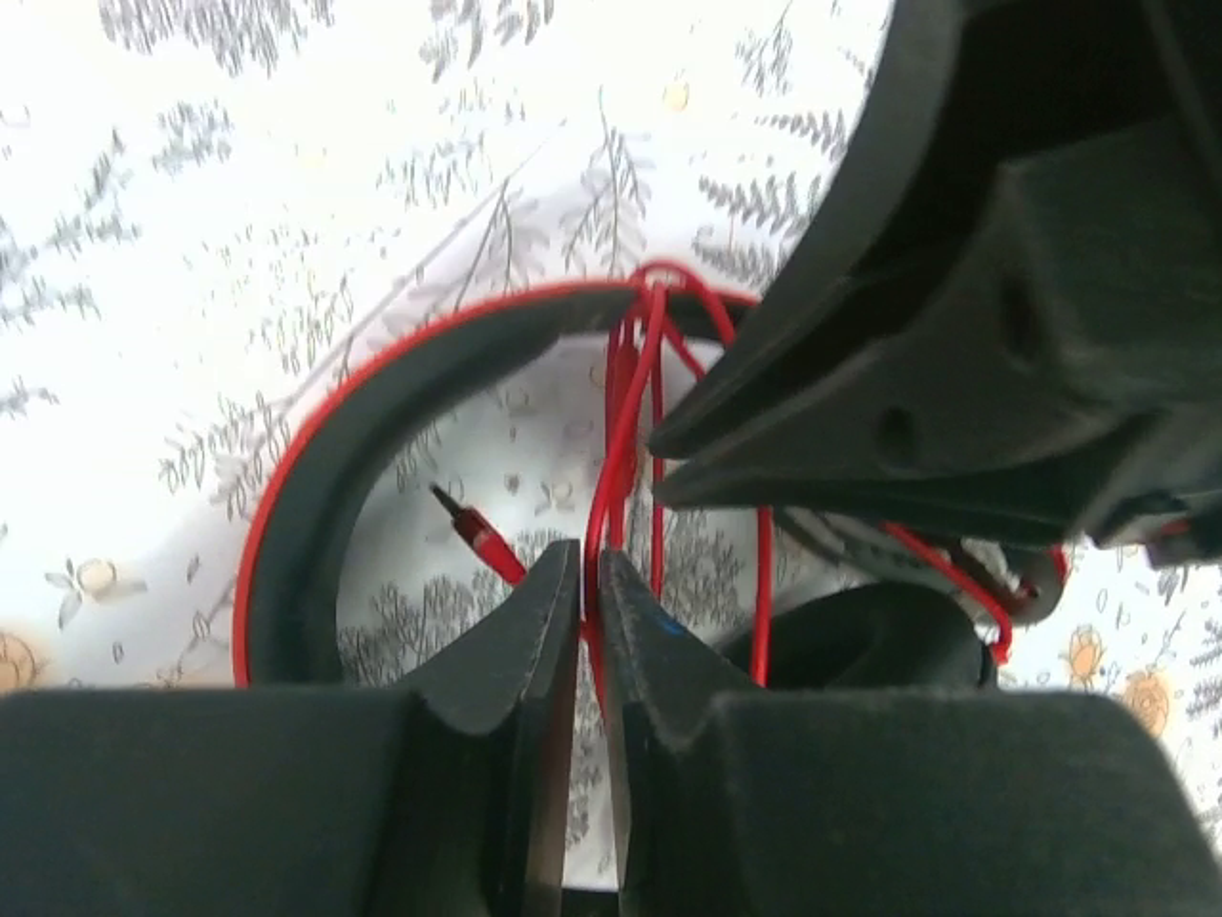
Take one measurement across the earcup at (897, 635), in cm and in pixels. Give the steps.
Actual span ≈ 4.5 cm
Edges: (771, 637), (976, 634)
Span in the image = √((976 − 771)² + (637 − 634)²) = 205 px
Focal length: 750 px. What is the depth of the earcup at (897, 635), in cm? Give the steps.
Depth = focal length × actual span / span in the image = 750 × 4.5 / 205 = 16.5 cm
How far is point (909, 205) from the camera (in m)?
0.10
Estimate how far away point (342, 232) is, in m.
0.19
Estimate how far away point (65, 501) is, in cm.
17.3
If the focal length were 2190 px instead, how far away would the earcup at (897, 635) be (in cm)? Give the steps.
Depth = focal length × actual span / span in the image = 2190 × 4.5 / 205 = 48.1 cm
